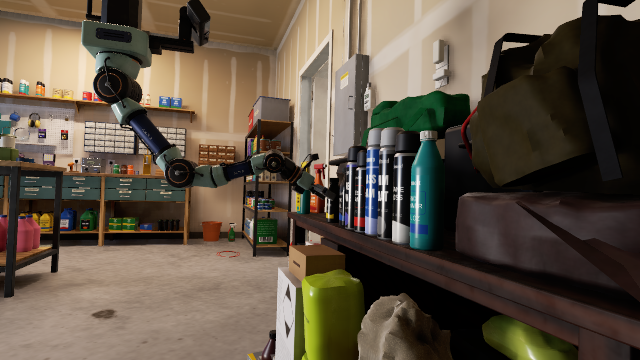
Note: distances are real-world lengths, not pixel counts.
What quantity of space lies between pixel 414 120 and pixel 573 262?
2.461 feet

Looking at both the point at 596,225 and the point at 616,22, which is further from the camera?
the point at 616,22

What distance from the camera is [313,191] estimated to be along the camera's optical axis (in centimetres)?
129.8

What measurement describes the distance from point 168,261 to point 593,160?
3.769 metres

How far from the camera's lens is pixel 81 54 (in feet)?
16.127

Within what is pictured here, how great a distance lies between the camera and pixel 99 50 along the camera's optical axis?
1.129 metres

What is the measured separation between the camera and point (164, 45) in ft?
4.021

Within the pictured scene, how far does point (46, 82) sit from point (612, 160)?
6080mm

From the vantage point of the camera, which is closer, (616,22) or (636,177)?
(636,177)

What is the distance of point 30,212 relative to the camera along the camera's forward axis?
14.395 feet

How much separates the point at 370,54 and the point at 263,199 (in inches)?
110.91

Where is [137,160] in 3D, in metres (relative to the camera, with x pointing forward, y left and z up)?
(5.095, 2.617, 0.280)

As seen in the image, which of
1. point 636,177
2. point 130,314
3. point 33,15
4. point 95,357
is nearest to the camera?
point 636,177

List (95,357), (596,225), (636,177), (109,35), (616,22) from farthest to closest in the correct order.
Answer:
(95,357) > (109,35) > (616,22) > (636,177) > (596,225)

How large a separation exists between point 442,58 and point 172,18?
438.2 centimetres

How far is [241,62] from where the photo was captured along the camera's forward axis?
18.240ft

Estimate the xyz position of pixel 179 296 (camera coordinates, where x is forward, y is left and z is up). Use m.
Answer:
(2.470, 0.977, -0.810)

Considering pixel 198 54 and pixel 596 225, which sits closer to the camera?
pixel 596 225

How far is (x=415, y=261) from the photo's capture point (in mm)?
690

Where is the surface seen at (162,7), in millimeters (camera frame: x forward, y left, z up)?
(4450, 1972, 2160)

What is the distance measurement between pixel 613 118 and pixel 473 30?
3.497 feet

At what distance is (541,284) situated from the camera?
1.495 ft

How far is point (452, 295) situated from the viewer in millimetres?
1337
